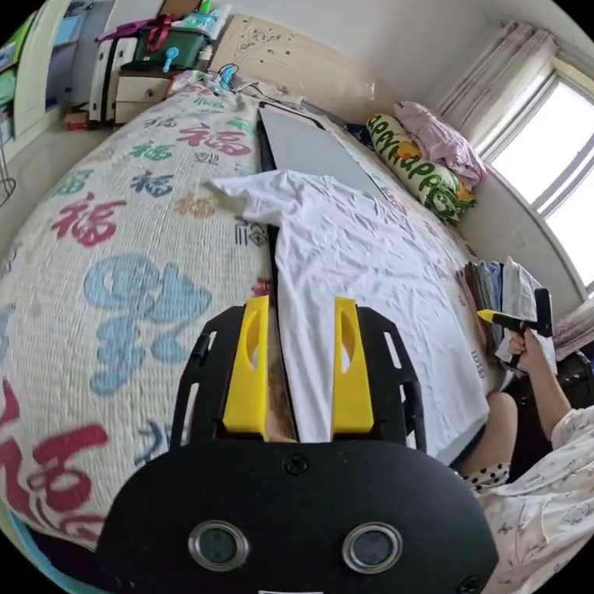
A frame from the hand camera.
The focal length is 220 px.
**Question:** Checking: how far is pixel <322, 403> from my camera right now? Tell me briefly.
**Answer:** Roughly 231 millimetres.

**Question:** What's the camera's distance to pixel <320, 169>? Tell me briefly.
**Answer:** I'd estimate 601 millimetres.

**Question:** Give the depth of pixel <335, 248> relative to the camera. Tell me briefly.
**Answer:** Close to 396 millimetres.

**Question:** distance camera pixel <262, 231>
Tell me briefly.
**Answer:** Approximately 352 millimetres.

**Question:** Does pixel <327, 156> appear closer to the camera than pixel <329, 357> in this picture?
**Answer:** no

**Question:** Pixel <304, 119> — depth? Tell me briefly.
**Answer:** It's about 1049 millimetres away.

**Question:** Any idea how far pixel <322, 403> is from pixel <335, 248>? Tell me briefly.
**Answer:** Around 273 millimetres, point to point.

